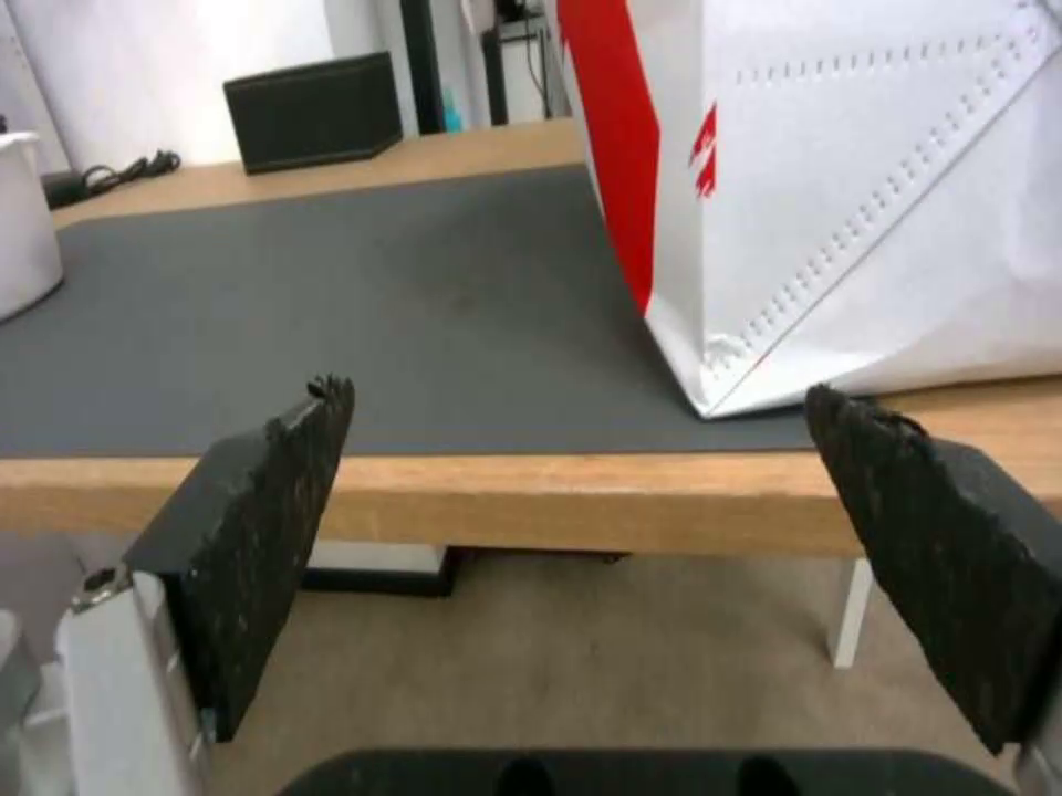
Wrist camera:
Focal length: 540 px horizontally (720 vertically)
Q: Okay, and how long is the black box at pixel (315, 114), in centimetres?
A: close to 22.5 cm
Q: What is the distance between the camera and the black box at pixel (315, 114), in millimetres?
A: The camera is 728 mm from the black box at pixel (315, 114).
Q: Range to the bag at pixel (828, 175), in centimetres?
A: Estimated at 19.2 cm.
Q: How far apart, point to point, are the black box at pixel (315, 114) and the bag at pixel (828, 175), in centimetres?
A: Roughly 70.7 cm.
